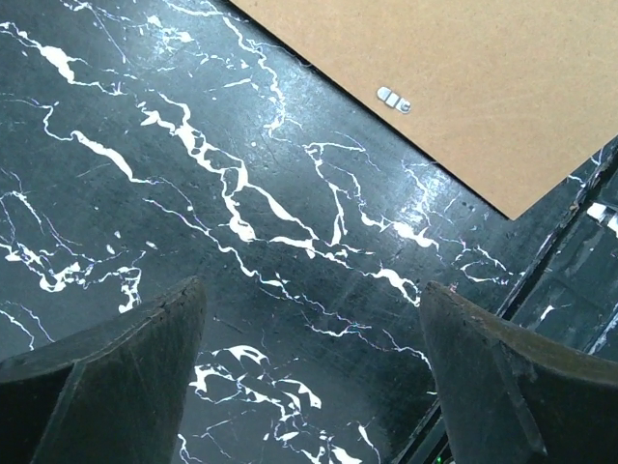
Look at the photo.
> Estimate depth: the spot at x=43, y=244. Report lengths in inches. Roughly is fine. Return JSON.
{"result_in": 11}
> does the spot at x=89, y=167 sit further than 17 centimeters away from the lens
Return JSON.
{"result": true}
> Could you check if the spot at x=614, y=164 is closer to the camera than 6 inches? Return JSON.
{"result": false}
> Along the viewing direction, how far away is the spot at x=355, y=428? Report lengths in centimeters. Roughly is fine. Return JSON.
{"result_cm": 30}
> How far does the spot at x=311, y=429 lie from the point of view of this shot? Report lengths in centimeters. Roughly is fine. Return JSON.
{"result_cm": 30}
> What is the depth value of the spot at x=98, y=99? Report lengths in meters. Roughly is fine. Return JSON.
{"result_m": 0.28}
